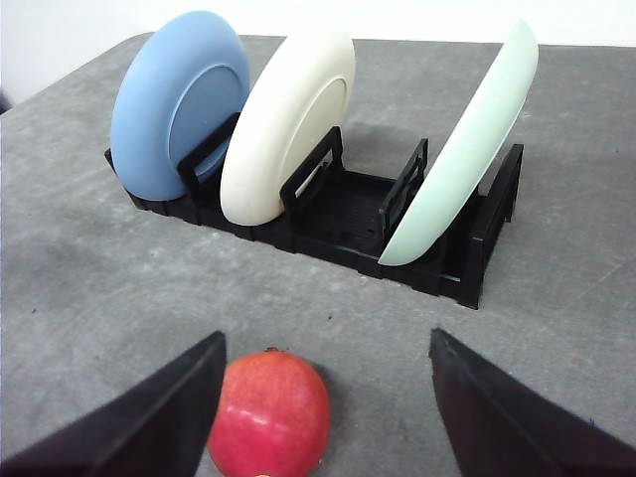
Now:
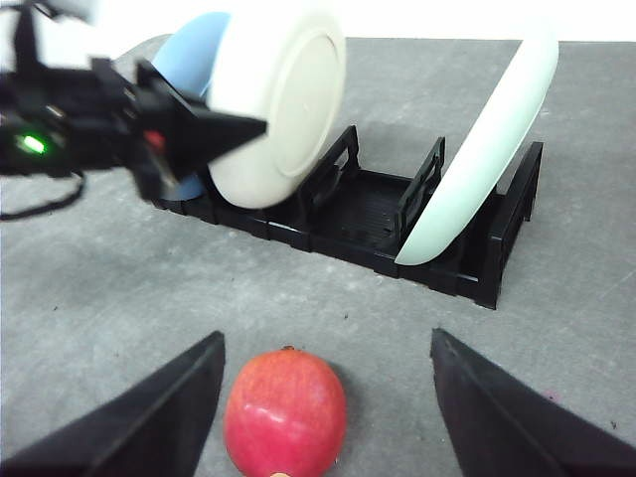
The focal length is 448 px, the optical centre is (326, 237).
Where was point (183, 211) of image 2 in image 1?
[165, 211]
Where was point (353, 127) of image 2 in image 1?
[337, 128]
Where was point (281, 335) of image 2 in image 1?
[265, 336]
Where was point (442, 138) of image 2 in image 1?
[425, 140]
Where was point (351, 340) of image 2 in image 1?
[335, 341]
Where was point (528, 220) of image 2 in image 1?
[509, 221]
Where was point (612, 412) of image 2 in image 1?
[591, 410]
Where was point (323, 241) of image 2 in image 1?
[307, 242]
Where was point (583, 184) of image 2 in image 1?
[563, 185]
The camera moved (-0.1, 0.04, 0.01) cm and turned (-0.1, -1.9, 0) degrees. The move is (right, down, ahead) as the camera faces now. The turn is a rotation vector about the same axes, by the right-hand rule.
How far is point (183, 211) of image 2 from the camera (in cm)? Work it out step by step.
Same point in image 1: (165, 211)
Lens distortion: small
With the camera's turn undone = (165, 211) rotated by (0.1, 1.9, 0) degrees = (182, 211)
Shift in x = 182 - 183 = -1 px, too small to triangulate
Depth ~ 51.6 cm
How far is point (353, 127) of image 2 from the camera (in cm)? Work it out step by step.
Same point in image 1: (337, 128)
Lens distortion: small
With the camera's turn undone = (337, 128) rotated by (0.1, 1.9, 0) degrees = (352, 127)
Shift in x = 352 - 353 = -1 px, too small to triangulate
Depth ~ 44.1 cm
